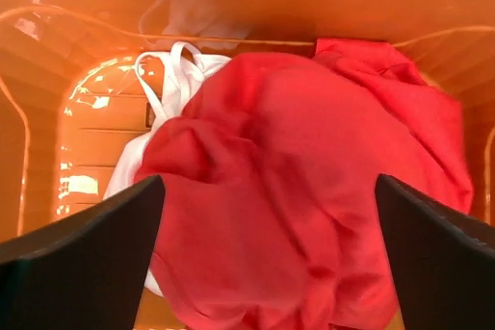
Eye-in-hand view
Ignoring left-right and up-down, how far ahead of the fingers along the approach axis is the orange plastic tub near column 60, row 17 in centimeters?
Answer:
approx. 13.9 centimeters
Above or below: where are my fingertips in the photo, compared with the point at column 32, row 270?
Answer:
above
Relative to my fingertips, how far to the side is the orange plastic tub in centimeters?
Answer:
13.9 centimeters left
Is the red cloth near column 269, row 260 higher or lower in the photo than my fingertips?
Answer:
lower
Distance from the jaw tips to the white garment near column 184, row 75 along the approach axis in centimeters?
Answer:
approx. 15.8 centimeters
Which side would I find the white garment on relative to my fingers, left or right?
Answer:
left
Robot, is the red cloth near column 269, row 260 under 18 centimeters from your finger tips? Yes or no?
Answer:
yes
